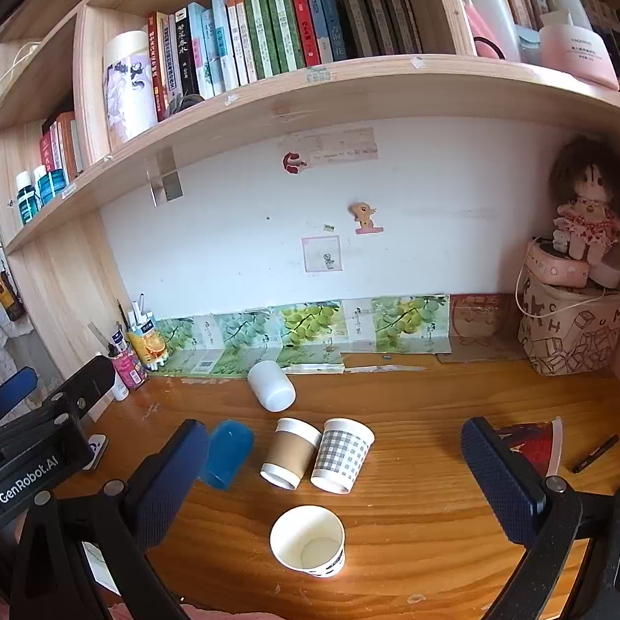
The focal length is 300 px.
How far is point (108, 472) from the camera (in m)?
0.408
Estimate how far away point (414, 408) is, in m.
0.472
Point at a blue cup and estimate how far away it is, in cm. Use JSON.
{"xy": [231, 439], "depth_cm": 40.3}
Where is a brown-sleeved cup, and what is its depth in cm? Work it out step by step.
Location: (294, 443)
Endpoints: (270, 446), (310, 461)
Size in pixels = sqrt((310 - 270)**2 + (461 - 446)**2) = 43 px
Physical size ~ 5.5 cm
Depth = focal length * physical size / size in pixels = 300 * 5.5 / 43 = 38.4 cm
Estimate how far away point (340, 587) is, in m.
0.248
